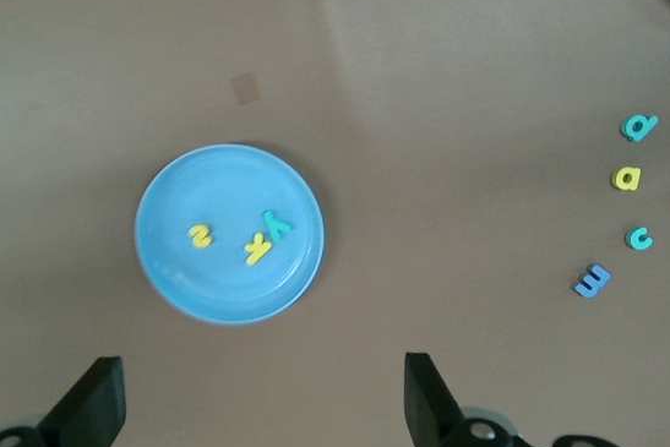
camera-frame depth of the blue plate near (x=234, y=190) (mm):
509
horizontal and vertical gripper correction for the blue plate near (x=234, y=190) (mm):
57 to the left, then 25 up
